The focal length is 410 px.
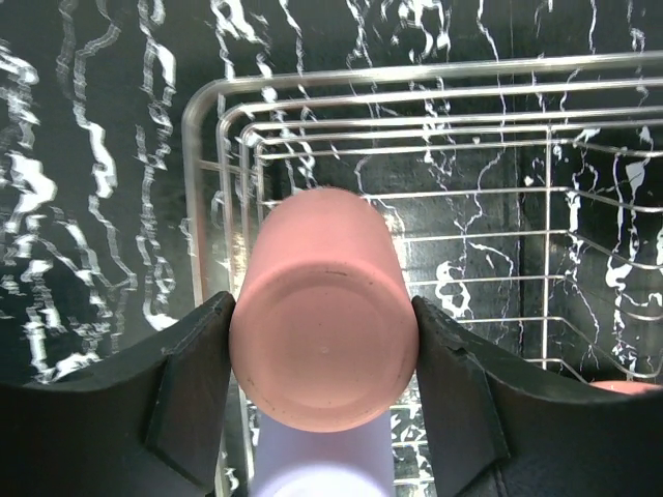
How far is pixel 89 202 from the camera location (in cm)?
29.3

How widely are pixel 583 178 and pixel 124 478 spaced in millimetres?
330

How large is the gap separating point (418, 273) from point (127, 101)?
0.798 ft

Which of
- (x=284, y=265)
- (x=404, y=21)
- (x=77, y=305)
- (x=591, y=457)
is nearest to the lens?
(x=591, y=457)

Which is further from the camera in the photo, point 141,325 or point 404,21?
point 141,325

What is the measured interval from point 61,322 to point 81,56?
195 mm

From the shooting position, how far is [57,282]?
300 mm

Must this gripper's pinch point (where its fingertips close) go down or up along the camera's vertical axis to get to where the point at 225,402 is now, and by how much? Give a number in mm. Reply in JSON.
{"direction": "down", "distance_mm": 27}

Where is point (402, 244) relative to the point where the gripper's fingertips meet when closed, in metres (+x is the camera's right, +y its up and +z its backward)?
(0.053, 0.025, -0.150)

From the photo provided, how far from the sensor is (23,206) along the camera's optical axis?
292 mm

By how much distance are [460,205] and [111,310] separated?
272mm

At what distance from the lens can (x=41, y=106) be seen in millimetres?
284

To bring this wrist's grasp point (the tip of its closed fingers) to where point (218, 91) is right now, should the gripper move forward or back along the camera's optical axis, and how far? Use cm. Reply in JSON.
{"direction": "forward", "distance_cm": 2.9}

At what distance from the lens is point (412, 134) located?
289mm

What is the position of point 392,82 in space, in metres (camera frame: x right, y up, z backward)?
(0.042, 0.120, -0.285)

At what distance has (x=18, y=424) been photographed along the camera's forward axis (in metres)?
0.05

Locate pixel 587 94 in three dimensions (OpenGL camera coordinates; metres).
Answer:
(0.183, 0.114, -0.287)

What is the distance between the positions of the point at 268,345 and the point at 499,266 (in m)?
0.23

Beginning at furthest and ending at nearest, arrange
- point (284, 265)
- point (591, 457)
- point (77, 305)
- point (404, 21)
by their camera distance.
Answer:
point (77, 305)
point (404, 21)
point (284, 265)
point (591, 457)

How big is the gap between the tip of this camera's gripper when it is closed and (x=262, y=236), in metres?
0.04

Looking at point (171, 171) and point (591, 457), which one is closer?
point (591, 457)

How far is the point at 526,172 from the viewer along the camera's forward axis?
29.4 centimetres

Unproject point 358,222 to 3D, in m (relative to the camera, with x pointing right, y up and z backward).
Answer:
(0.009, 0.011, -0.146)

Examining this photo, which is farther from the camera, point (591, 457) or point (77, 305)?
point (77, 305)

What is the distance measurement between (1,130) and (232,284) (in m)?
0.20

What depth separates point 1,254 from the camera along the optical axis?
29.6 centimetres

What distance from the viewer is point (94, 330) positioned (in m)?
0.30
